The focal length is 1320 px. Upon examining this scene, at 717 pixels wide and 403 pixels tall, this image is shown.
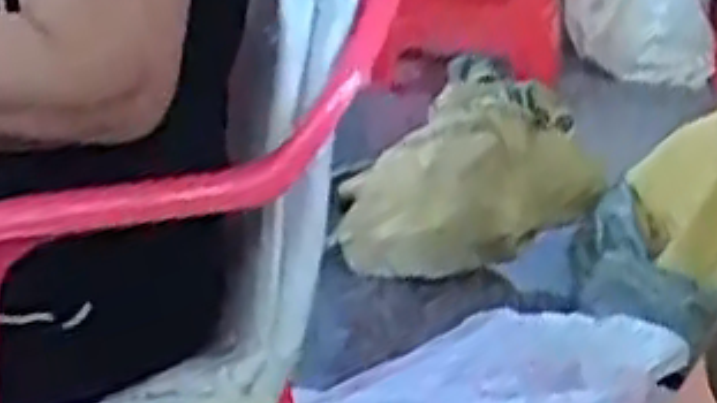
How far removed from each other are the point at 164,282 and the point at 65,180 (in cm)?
8.7

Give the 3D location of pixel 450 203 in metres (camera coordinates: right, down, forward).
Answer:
(0.117, 0.003, 1.680)

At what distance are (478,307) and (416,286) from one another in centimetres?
10.5

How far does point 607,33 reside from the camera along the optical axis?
258.7 cm

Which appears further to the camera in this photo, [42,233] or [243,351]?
[243,351]

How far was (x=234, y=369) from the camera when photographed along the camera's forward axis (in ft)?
2.867

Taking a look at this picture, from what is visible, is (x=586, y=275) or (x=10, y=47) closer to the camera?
(x=10, y=47)

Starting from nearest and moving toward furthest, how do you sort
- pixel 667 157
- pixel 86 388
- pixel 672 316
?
pixel 86 388
pixel 672 316
pixel 667 157

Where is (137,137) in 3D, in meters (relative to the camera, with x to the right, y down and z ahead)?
(-0.129, -0.038, 0.768)

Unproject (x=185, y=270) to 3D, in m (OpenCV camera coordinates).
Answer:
(-0.106, 0.042, 0.812)

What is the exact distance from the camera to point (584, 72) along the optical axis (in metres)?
2.580

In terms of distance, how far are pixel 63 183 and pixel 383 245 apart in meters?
0.980

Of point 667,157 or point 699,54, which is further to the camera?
point 699,54

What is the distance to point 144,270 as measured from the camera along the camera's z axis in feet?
2.606

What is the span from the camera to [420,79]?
2.364 metres

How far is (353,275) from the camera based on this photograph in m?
1.720

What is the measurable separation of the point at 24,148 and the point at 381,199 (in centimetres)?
85.6

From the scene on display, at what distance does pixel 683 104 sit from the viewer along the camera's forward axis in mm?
2632

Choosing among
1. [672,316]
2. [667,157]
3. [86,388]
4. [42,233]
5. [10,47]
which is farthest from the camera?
[667,157]

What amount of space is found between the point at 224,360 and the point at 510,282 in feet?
3.296

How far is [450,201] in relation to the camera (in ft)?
5.520

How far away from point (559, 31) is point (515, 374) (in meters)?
1.177

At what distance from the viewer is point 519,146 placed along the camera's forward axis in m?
1.710
